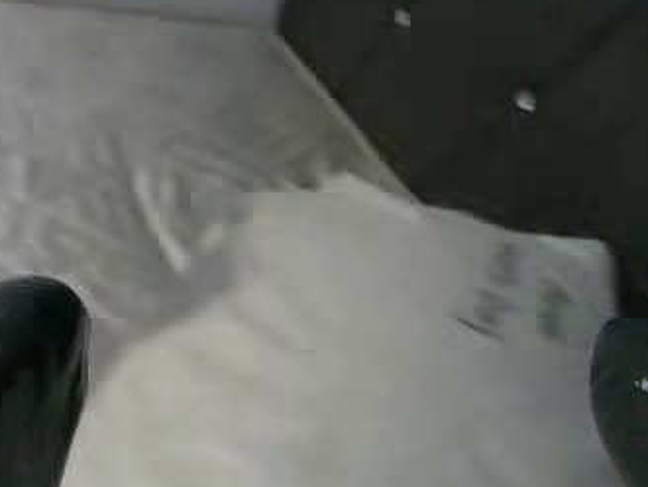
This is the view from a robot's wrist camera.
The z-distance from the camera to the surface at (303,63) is 118.4 centimetres.
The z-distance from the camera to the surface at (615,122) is 64.4 centimetres.
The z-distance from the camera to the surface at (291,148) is 95.2 centimetres.
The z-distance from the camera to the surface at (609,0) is 64.9 centimetres.
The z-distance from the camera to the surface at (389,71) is 96.4 centimetres.
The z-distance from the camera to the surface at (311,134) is 99.3 centimetres.
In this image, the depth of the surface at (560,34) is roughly 69.9 centimetres.
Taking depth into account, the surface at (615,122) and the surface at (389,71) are 37.0 centimetres apart.
